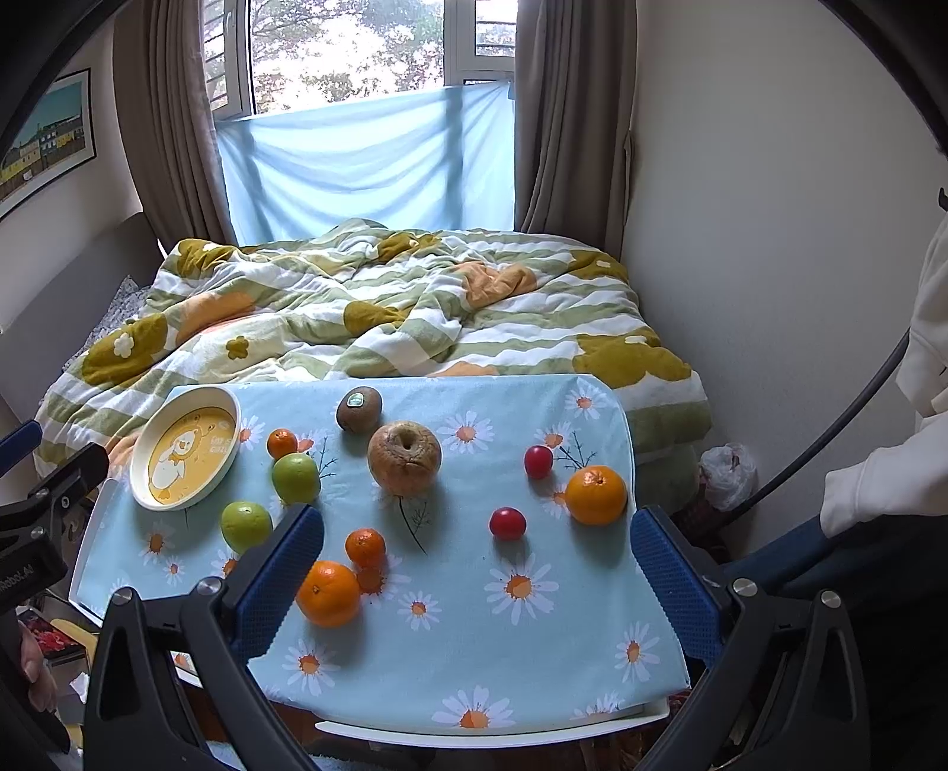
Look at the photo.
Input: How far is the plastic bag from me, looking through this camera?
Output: 65.2 cm
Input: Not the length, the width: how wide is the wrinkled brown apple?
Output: 7.0 cm
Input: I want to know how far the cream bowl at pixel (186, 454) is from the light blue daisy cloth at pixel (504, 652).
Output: 44.9 cm
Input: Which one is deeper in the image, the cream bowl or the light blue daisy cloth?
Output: the cream bowl
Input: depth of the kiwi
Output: 39.3 cm
